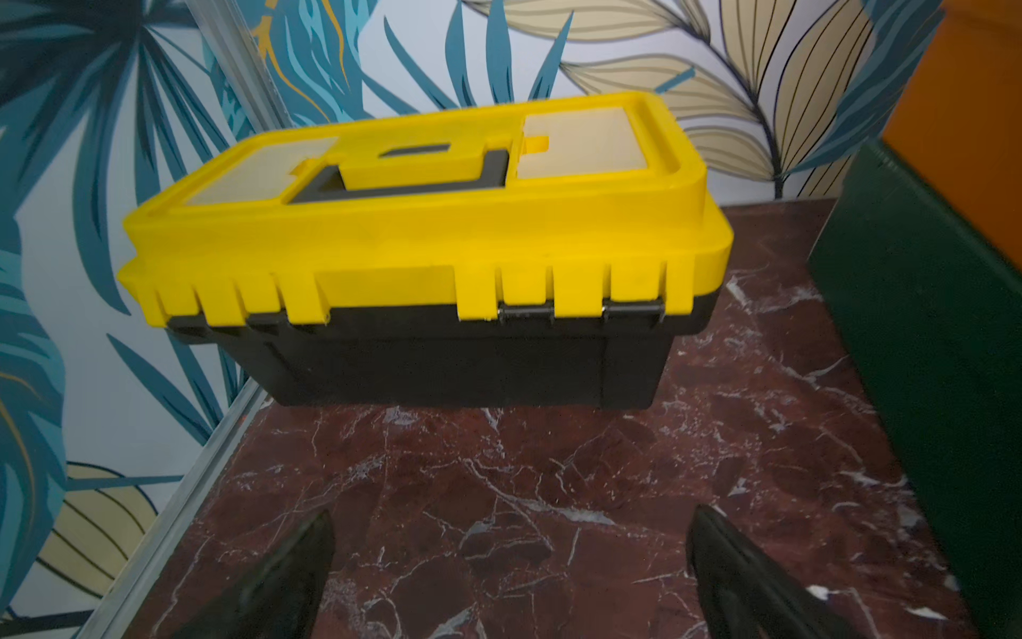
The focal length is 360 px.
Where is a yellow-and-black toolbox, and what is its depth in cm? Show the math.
Pixel: (420, 248)
Edge pixels: (135, 299), (732, 241)
Apparent size = √((732 - 135)² + (299 - 241)²) = 600 px
True size ≈ 33.6 cm
Depth = focal length × true size / apparent size = 360 × 33.6 / 600 = 20.2 cm
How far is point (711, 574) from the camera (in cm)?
8.4
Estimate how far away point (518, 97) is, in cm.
44.4
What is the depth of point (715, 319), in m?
0.34
